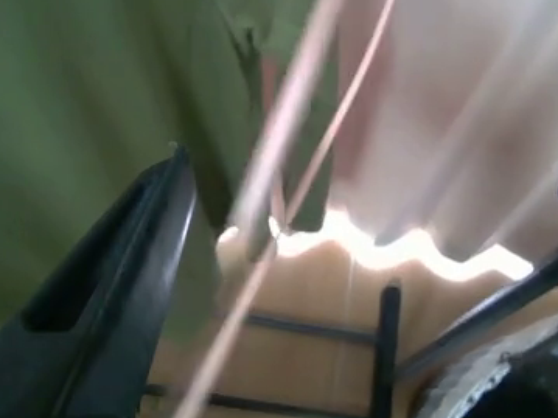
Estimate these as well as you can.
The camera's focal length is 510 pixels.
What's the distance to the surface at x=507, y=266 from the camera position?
Maybe 104.5 cm.
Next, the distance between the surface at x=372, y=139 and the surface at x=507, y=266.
approx 51.5 cm
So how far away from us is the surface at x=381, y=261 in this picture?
The depth is 104.1 cm.
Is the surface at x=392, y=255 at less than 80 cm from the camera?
no
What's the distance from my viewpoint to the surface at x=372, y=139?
That's 74.4 cm.
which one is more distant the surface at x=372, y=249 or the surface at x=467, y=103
That would be the surface at x=372, y=249.
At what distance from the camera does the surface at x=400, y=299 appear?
Close to 101.8 cm.
